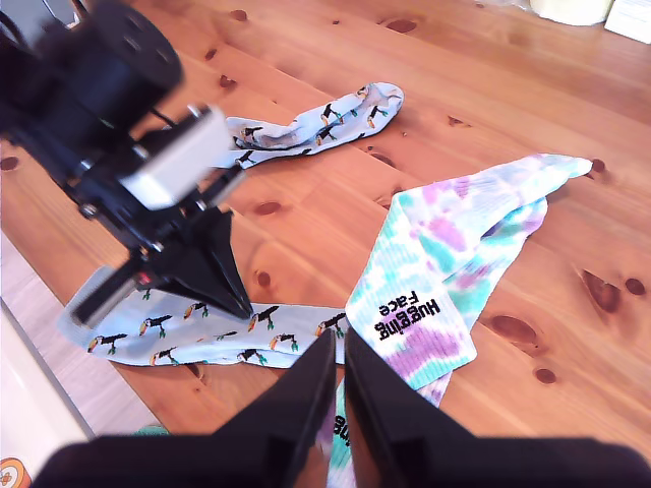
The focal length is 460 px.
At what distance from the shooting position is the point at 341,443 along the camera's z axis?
0.328m

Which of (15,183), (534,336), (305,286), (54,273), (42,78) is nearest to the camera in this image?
(42,78)

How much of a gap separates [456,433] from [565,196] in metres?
0.407

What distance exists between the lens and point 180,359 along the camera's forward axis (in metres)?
0.379

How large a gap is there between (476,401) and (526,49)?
0.421m

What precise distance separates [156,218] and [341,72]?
0.354 m

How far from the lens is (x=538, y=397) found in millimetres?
337

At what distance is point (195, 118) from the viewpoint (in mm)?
273

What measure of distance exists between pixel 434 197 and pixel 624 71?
0.305 meters

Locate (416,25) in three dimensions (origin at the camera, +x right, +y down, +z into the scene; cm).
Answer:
(10.9, -28.7, 60.2)

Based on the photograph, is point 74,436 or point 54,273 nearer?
point 74,436

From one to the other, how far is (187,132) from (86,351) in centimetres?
24.4

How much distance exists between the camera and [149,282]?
324 millimetres

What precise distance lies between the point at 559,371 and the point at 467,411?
76 mm

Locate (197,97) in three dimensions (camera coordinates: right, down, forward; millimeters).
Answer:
(-171, -190, 587)

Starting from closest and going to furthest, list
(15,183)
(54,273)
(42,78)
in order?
(42,78)
(54,273)
(15,183)

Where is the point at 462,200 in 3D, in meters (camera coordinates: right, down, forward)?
(0.108, -0.038, 0.384)

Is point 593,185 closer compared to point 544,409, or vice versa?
point 544,409

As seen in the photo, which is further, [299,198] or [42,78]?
[299,198]

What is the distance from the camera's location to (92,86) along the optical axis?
25.7 centimetres

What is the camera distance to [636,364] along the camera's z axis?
339mm

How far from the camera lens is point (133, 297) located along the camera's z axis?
41.6 centimetres

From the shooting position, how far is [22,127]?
0.276 m
